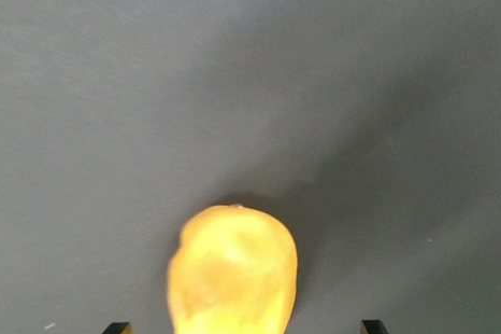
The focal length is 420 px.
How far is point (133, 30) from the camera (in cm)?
17.4
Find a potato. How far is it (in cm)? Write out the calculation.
Position in the image: (234, 300)
Edges: (168, 302), (295, 302)
Apparent span = 295 - 168 = 127 px
Real span ≈ 5.9 cm
Depth = focal length · real span / apparent span = 420 · 5.9 / 127 = 19.5 cm
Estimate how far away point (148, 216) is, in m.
0.204
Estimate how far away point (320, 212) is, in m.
0.216
